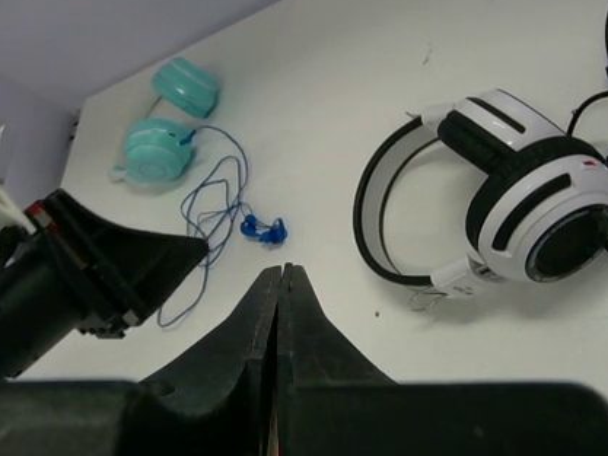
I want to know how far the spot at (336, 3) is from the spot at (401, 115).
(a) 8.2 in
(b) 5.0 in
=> (a) 8.2 in
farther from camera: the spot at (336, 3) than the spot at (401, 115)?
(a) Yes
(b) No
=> (a) Yes
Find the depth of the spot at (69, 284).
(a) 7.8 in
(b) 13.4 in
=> (b) 13.4 in
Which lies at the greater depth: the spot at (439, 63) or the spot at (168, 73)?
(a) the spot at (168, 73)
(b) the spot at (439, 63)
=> (a) the spot at (168, 73)
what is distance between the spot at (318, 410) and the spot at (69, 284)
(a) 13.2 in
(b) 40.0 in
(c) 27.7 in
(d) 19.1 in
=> (a) 13.2 in
